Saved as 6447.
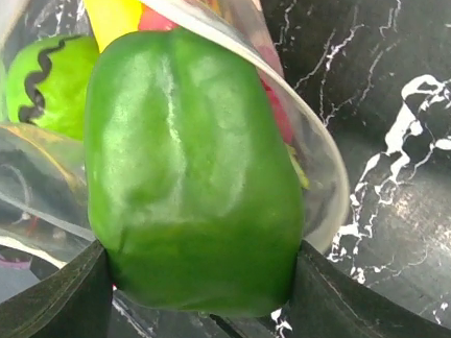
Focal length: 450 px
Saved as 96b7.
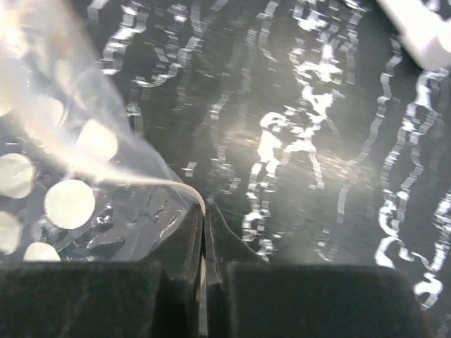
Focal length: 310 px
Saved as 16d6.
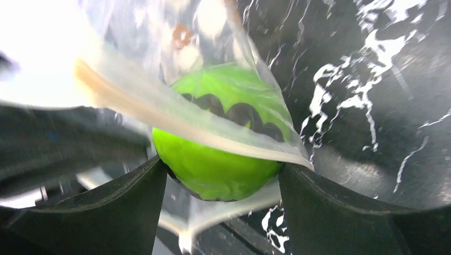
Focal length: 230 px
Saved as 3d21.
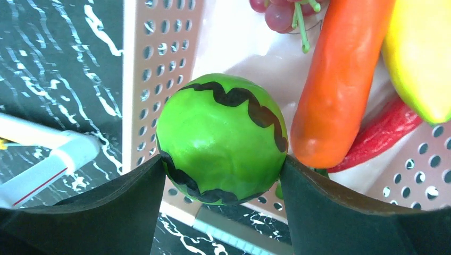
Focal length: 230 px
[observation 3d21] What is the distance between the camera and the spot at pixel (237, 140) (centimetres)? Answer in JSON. {"value_cm": 10.7}
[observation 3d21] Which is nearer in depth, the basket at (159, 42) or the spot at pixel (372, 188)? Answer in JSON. {"value": "basket at (159, 42)"}
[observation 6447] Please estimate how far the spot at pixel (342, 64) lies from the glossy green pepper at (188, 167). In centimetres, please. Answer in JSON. {"value_cm": 20.4}
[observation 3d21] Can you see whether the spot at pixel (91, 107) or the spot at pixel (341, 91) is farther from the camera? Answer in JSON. {"value": "spot at pixel (91, 107)"}
